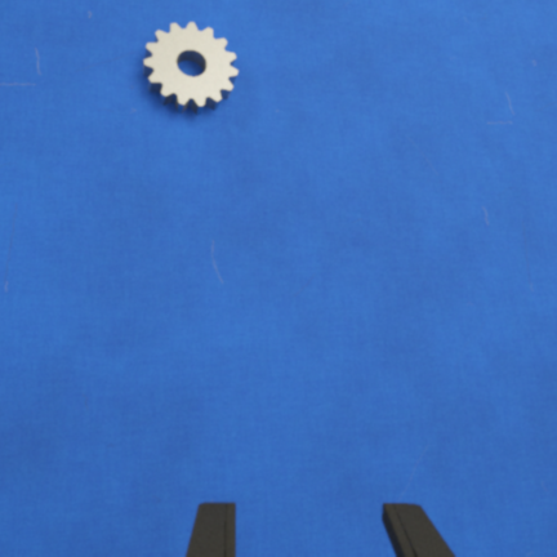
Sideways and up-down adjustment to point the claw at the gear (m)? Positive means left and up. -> +0.041, +0.102
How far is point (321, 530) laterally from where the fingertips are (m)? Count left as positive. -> -0.023
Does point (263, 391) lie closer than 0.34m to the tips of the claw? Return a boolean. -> True
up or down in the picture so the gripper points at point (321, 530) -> down
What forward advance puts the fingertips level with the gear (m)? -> 0.184
